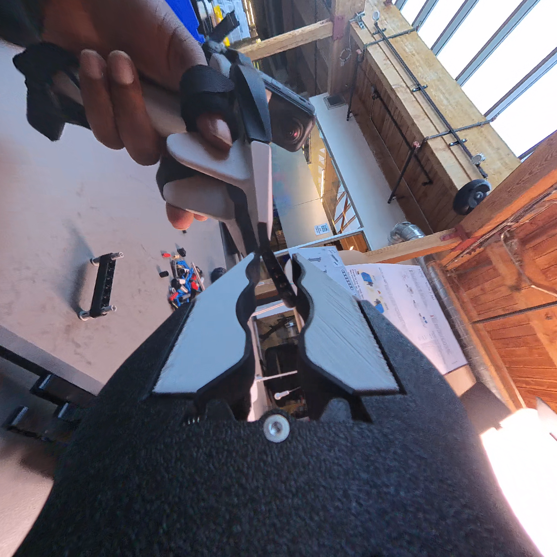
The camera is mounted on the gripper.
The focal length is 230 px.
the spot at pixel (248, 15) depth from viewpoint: 193.9 inches
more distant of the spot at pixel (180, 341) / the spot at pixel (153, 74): the spot at pixel (153, 74)
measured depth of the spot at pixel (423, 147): 135.8 inches
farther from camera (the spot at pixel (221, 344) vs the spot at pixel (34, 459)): the spot at pixel (34, 459)
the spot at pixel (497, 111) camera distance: 129.8 inches
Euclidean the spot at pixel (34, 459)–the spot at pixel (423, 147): 177.5 inches
